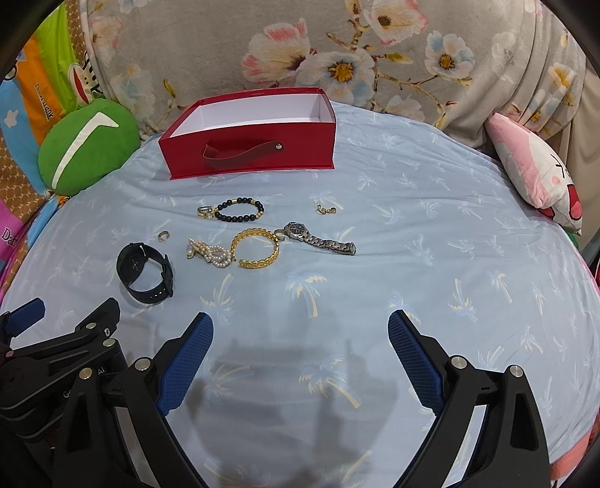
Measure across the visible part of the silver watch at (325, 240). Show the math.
Real size ≈ 9.0 cm
Opposite edges: (284, 227), (355, 251)
Size in the image = sqrt((355 - 284)^2 + (251 - 227)^2) = 75 px
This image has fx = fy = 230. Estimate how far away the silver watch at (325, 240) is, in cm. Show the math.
Depth = focal length * real size / size in the image = 230 * 9.0 / 75 = 27.6 cm
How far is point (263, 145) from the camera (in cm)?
35.4
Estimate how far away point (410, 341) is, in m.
0.086
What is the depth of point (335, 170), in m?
0.401
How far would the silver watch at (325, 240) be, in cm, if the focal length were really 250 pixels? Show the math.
Depth = focal length * real size / size in the image = 250 * 9.0 / 75 = 30.0 cm
